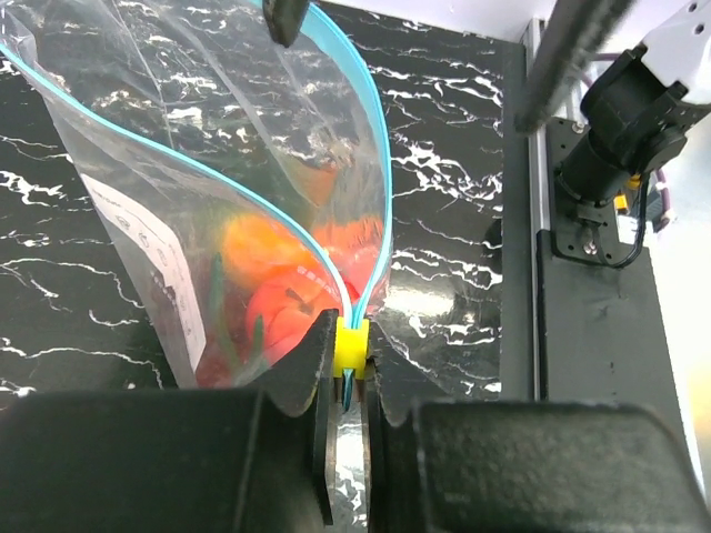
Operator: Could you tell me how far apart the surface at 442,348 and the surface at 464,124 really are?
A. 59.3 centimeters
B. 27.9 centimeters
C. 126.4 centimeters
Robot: B
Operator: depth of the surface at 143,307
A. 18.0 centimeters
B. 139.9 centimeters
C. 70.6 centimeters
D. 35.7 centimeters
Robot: D
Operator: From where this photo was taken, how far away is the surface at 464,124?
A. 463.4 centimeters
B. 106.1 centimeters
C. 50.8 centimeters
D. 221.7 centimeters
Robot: C
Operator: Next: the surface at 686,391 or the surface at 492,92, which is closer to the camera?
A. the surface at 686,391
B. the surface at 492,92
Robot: A
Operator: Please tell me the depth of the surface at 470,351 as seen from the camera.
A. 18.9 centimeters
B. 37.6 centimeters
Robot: B
